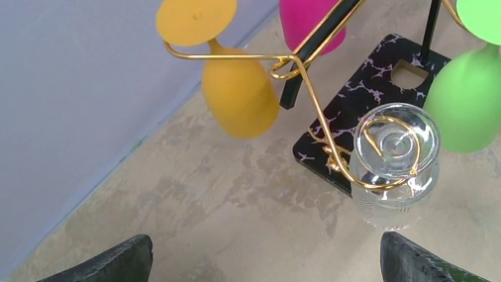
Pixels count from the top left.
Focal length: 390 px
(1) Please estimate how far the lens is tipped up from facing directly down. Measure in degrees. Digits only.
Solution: 31
